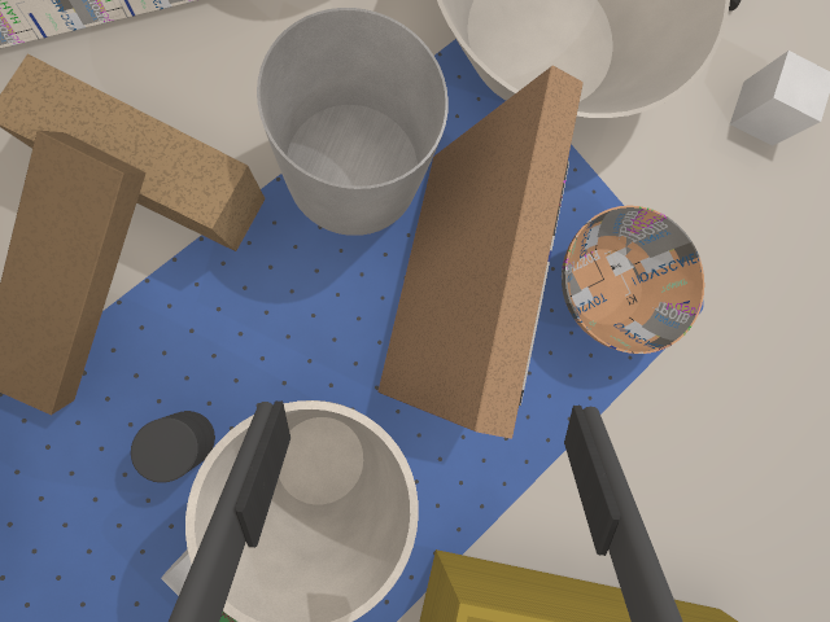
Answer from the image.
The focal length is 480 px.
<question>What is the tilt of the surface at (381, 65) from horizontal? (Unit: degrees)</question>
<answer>89°.</answer>
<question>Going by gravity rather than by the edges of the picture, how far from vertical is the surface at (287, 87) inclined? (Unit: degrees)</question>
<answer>1°.</answer>
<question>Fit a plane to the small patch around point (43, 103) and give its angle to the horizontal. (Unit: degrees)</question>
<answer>0°.</answer>
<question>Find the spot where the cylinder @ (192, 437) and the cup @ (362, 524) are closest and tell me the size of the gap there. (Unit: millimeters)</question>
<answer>29 millimetres.</answer>
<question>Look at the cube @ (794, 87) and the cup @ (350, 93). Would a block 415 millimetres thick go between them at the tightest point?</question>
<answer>No.</answer>
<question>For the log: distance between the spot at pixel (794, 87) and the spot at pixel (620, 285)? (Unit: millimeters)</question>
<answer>178 millimetres.</answer>
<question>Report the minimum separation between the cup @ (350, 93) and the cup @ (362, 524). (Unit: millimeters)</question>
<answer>96 millimetres.</answer>
